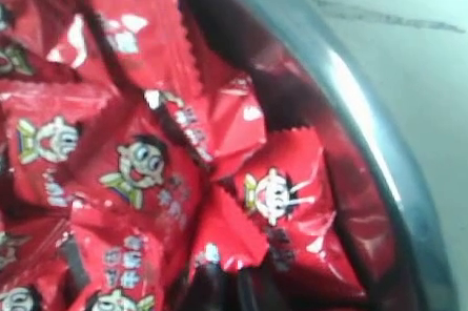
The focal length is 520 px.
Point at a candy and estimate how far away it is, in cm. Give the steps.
Position in the image: (283, 190)
Edges: (269, 136), (315, 295)
Size in the image = √((315 - 269)² + (295 - 136)²) = 166 px
True size ≈ 4.0 cm
Distance from the camera = focal length · true size / size in the image = 520 · 4.0 / 166 = 12.5 cm
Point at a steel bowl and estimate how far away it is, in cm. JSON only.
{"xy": [260, 22], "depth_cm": 9.5}
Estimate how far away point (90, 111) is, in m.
0.12
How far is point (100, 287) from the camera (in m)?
0.13
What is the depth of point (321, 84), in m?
0.10
